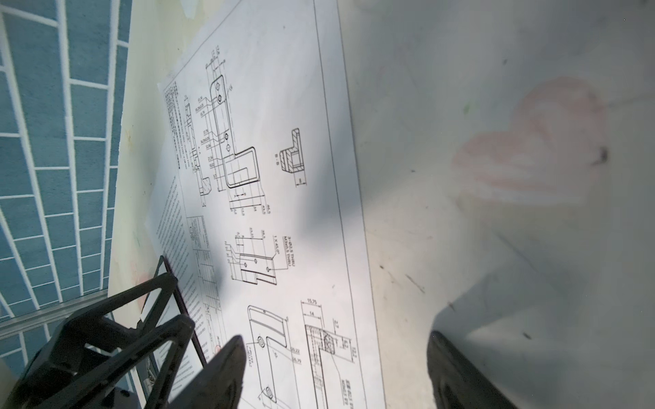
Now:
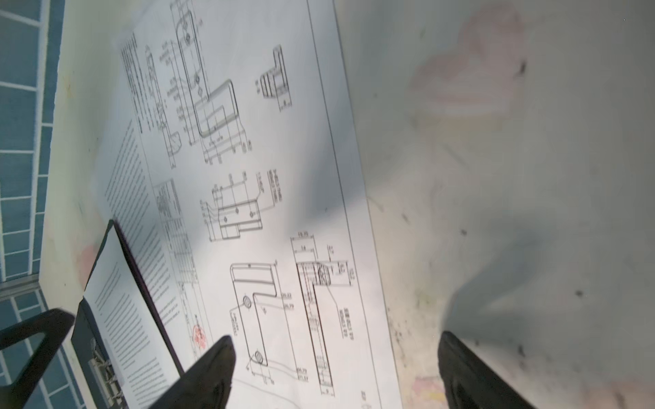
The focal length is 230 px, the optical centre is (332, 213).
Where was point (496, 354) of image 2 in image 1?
out of view
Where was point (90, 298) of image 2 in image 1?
[144, 317]
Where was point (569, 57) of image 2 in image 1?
out of view
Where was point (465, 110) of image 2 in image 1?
[526, 200]
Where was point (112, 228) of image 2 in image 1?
[162, 263]
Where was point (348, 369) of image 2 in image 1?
out of view
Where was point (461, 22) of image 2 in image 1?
[516, 102]
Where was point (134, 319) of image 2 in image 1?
hidden
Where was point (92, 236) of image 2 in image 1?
[147, 266]
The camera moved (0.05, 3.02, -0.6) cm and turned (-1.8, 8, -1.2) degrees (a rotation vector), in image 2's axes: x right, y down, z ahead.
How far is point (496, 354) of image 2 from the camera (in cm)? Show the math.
Same point in image 1: out of view, so can't triangulate
Depth: about 9.2 cm
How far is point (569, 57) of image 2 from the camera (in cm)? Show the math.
Same point in image 1: out of view, so can't triangulate
Depth: about 6.9 cm
